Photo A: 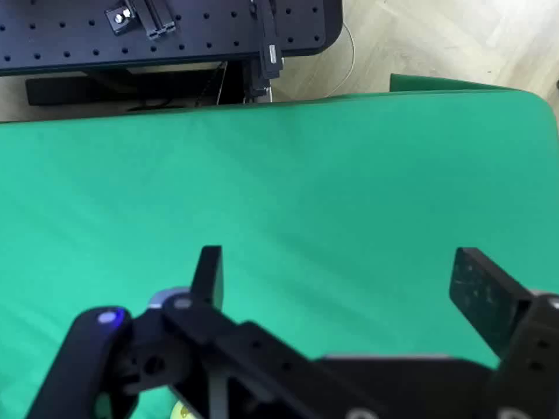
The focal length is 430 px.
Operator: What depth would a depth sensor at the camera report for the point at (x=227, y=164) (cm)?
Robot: 53.0 cm.
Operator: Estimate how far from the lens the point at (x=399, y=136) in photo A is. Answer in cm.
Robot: 56.0 cm.
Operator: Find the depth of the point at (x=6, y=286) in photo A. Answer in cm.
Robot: 51.4 cm.
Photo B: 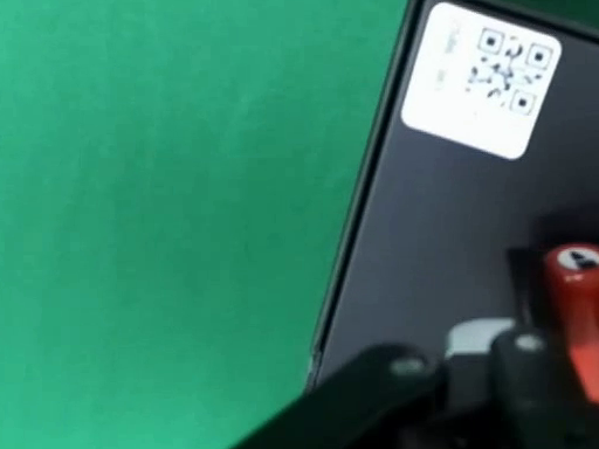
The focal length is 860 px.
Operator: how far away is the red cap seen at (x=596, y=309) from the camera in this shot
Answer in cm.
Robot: 15.5 cm.
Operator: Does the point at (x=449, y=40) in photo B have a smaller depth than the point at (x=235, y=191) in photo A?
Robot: Yes.
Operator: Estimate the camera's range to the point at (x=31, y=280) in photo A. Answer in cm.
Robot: 51.6 cm.
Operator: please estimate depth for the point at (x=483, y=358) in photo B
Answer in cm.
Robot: 13.1 cm.
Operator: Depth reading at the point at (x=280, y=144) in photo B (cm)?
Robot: 26.2 cm.
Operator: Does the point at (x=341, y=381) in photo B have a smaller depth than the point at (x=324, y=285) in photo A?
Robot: Yes.
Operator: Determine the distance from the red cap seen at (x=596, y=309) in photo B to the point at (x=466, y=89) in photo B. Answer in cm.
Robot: 4.9 cm.
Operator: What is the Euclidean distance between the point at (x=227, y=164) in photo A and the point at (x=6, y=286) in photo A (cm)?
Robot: 31.2 cm.
